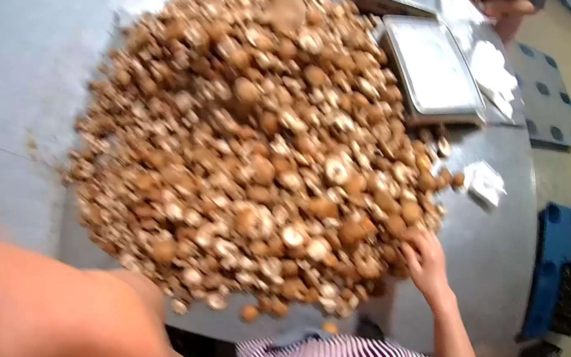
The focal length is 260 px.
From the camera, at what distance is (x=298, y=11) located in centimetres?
63.0

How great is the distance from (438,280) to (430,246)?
0.216 feet

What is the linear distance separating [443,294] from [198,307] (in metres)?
0.607

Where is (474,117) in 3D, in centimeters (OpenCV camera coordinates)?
(58.1, -18.8, 62.3)

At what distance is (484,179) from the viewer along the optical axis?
58.3cm

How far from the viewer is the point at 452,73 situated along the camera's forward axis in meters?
0.592

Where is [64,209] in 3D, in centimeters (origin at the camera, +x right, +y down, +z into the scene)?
(-87.6, 12.1, 75.6)

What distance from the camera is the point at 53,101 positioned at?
2.236 feet

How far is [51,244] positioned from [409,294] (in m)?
1.268

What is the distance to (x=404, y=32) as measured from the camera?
622 mm

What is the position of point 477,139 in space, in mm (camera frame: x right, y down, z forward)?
(605, -124, 646)

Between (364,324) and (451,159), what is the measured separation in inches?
20.36

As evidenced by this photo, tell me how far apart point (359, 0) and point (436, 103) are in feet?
1.460

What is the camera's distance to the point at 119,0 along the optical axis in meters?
0.819

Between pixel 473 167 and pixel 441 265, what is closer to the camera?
pixel 441 265

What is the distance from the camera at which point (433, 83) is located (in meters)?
0.596

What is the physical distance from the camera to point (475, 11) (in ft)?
2.281

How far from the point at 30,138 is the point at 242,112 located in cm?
81.1

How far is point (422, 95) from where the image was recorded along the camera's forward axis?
0.590 m
